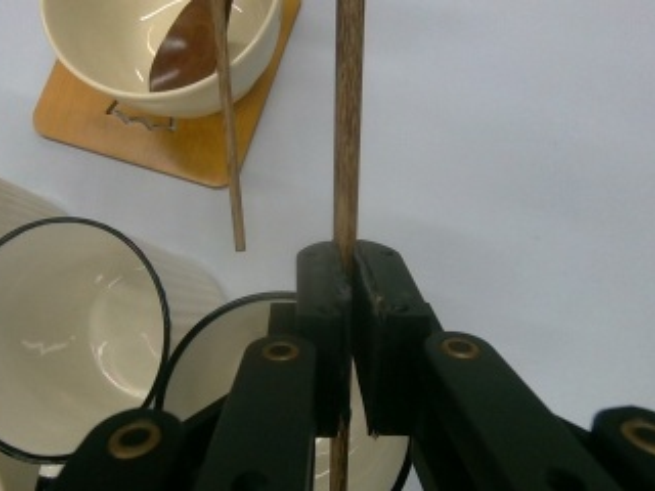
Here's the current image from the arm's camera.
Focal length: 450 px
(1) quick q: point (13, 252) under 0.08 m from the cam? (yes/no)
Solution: no
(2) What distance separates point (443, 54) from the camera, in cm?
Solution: Its depth is about 26.9 cm.
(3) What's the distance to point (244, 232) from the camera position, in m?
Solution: The depth is 0.256 m.
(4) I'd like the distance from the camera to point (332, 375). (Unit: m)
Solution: 0.081 m, roughly.
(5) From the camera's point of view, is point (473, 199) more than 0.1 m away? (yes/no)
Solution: yes
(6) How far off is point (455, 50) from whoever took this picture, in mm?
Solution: Roughly 270 mm from the viewpoint.
